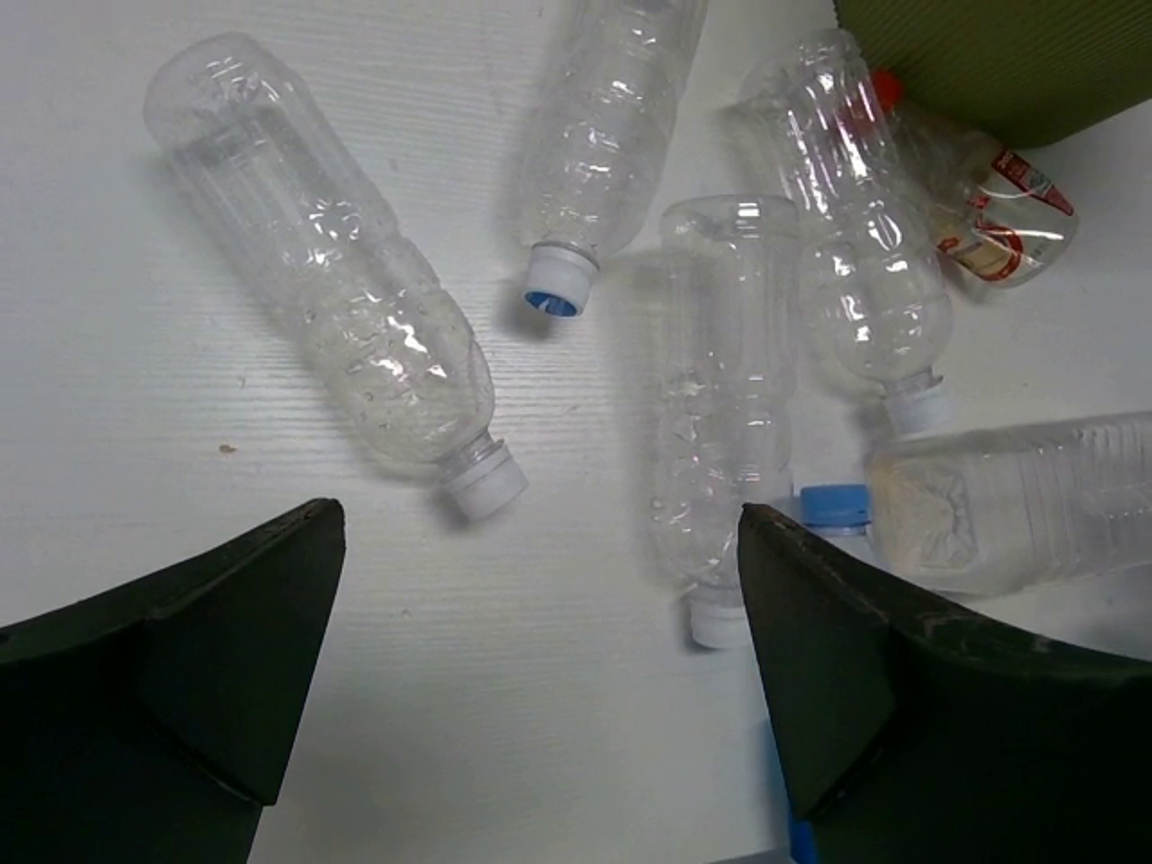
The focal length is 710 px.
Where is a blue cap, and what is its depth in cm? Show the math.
Pixel: (841, 504)
Edge pixels: (801, 506), (870, 506)
Apparent span = 870 - 801 = 69 px
Actual span ≈ 3.3 cm
Depth = focal length * actual span / apparent span = 710 * 3.3 / 69 = 34.0 cm
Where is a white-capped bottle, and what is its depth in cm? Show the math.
Pixel: (729, 243)
Edge pixels: (717, 647), (732, 197)
Apparent span = sqrt((732 - 717)^2 + (647 - 197)^2) = 450 px
Actual span ≈ 20.5 cm
Depth = focal length * actual span / apparent span = 710 * 20.5 / 450 = 32.3 cm
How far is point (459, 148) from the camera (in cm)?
34.7
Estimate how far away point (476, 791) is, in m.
0.32
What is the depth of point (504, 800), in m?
0.32
